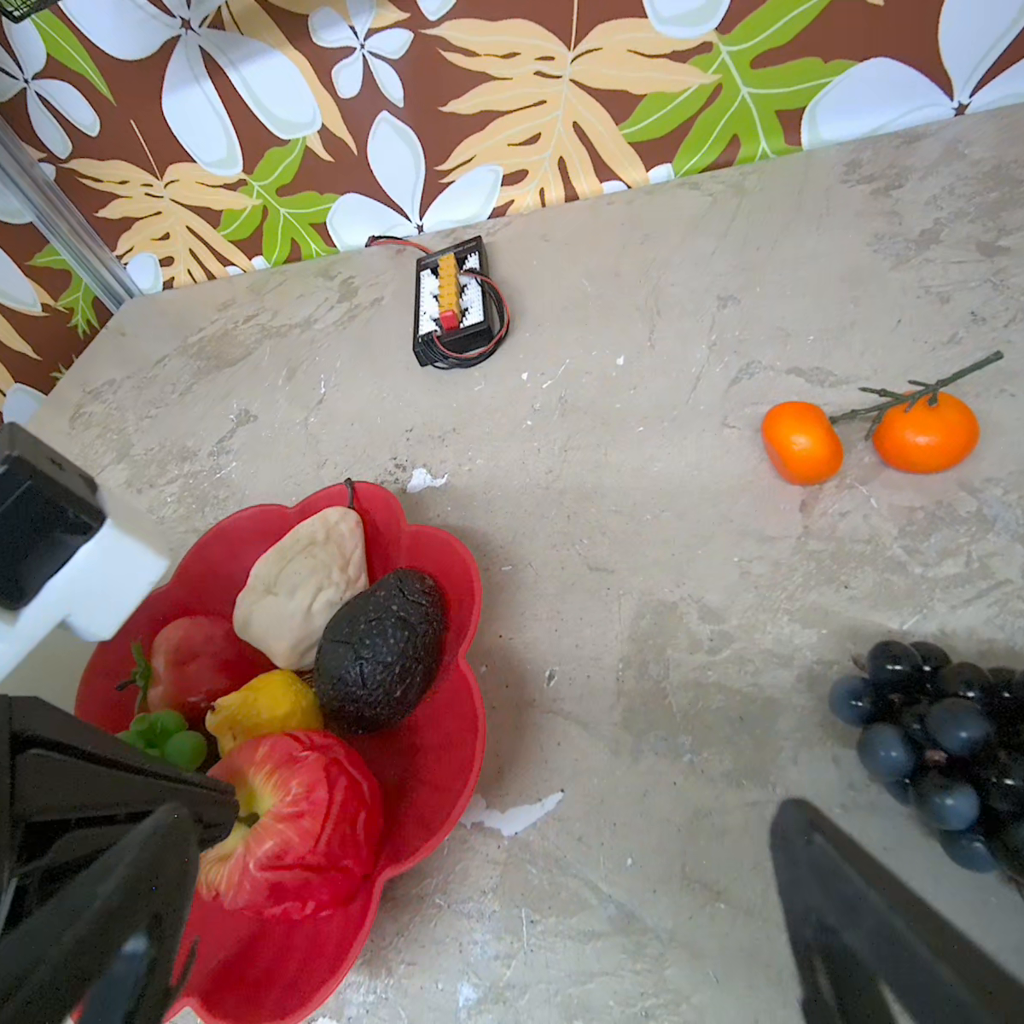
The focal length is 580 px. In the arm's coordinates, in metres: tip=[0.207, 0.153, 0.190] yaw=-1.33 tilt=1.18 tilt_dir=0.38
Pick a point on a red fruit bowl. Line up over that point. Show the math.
Red fruit bowl: pixel (271, 968)
Where the gripper would land: (625, 942)
Gap right in the image ≈ -0.133 m
Gap up in the image ≈ -0.006 m
Image right, in the arm's axes = (cos(yaw), sin(yaw)) = (cos(-1.33), sin(-1.33)) = (0.238, -0.971)
Image up, in the arm's axes = (-sin(yaw), cos(yaw)) = (0.971, 0.238)
Move = gap right · image right + gap up · image up = -0.133 · (0.238, -0.971) + (-0.006) · (0.971, 0.238) = (-0.037, 0.128) m
Target = tip + move = (0.207, 0.153) + (-0.037, 0.128) = (0.170, 0.281) m
Length of the move = √((-0.037)² + 0.128²) = 0.133 m
Lined up to begin with (within 0.02 m)? 0.133 ≥ 0.02, so no
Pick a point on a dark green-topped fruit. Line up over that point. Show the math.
Dark green-topped fruit: pixel (386, 631)
Where the gripper would land: (625, 942)
Gap right in the image ≈ -0.088 m
Gap up in the image ≈ 0.115 m
Image right, in the arm's axes = (cos(yaw), sin(yaw)) = (cos(-1.33), sin(-1.33)) = (0.238, -0.971)
Image up, in the arm's axes = (-sin(yaw), cos(yaw)) = (0.971, 0.238)
Move = gap right · image right + gap up · image up = -0.088 · (0.238, -0.971) + 0.115 · (0.971, 0.238) = (0.091, 0.113) m
Target = tip + move = (0.207, 0.153) + (0.091, 0.113) = (0.298, 0.266) m
Length of the move = √(0.091² + 0.113²) = 0.145 m
Lined up to begin with (within 0.02 m)? 0.145 ≥ 0.02, so no
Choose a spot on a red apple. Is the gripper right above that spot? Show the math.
Red apple: pixel (294, 862)
Where the gripper would land: (625, 942)
Gap right in the image ≈ -0.109 m
Gap up in the image ≈ 0.022 m
Image right, in the arm's axes = (cos(yaw), sin(yaw)) = (cos(-1.33), sin(-1.33)) = (0.238, -0.971)
Image up, in the arm's axes = (-sin(yaw), cos(yaw)) = (0.971, 0.238)
Move = gap right · image right + gap up · image up = -0.109 · (0.238, -0.971) + 0.022 · (0.971, 0.238) = (-0.005, 0.111) m
Target = tip + move = (0.207, 0.153) + (-0.005, 0.111) = (0.202, 0.264) m
Length of the move = √((-0.005)² + 0.111²) = 0.111 m
Lined up (within 0.02 m)? 0.111 ≥ 0.02, so no
